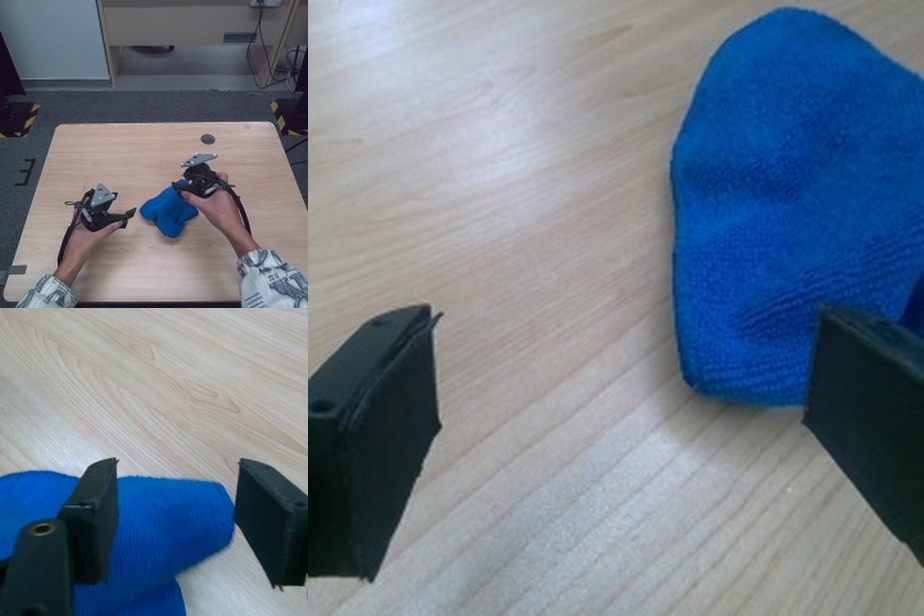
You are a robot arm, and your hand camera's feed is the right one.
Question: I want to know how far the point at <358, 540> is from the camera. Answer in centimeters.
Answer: 6.7 cm

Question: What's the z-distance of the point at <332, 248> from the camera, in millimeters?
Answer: 197 mm

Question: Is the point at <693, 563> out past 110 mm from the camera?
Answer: Yes

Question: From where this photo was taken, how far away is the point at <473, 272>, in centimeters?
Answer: 19.5 cm

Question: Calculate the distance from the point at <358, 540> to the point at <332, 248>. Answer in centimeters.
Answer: 15.8 cm

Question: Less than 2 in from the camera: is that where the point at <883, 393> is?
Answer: No

